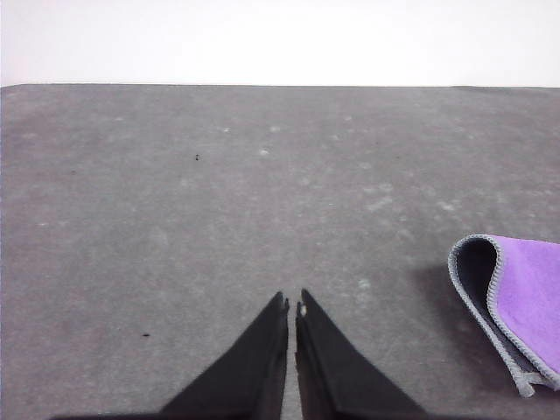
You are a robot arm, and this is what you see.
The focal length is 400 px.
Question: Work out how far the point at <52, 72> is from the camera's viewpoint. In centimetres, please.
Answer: That's 65.8 centimetres.

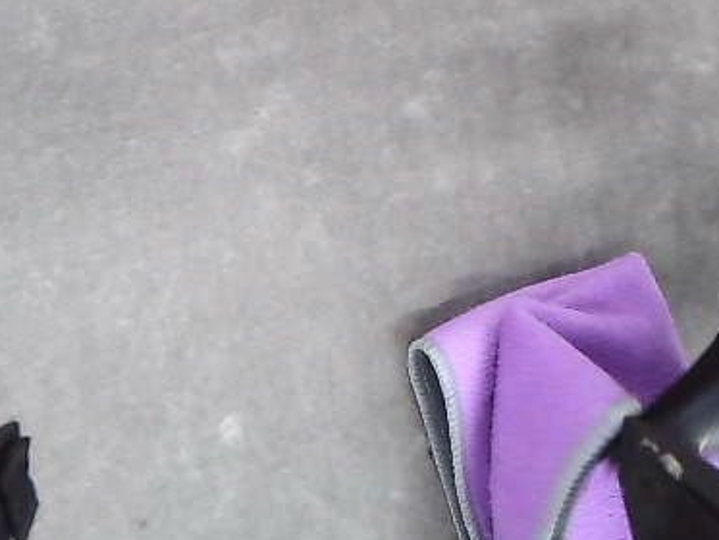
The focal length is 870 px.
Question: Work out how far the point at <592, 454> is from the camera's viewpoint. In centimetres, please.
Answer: That's 28.4 centimetres.

